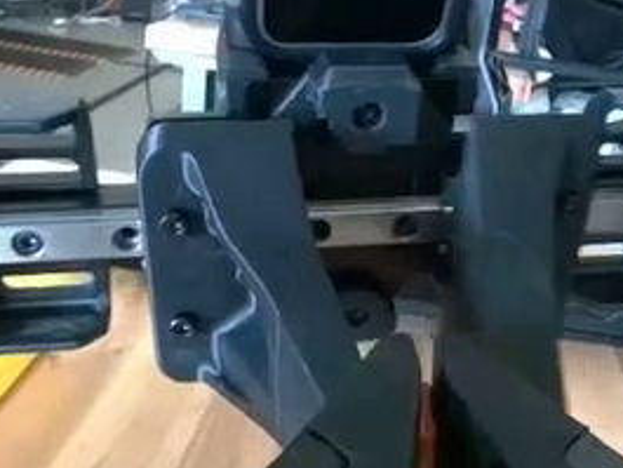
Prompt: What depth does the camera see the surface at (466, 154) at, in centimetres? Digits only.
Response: 16.7

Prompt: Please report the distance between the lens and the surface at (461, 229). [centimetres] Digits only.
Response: 16.1

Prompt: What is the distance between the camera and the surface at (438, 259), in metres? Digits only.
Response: 0.176

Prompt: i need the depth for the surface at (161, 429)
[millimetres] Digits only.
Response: 412

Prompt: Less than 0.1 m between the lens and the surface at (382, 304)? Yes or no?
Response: No.

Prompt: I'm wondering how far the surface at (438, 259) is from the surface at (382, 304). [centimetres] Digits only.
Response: 1.8

